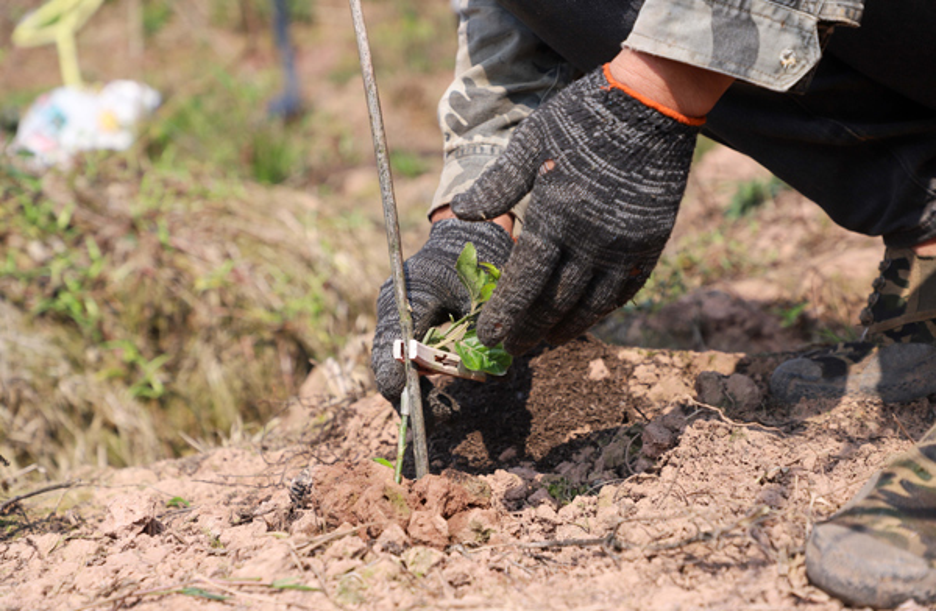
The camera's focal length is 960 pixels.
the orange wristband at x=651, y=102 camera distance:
61.2 cm
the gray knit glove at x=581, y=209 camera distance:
62.5 cm
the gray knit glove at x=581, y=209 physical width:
12.5 cm
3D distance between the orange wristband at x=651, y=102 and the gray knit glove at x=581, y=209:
8.1 cm
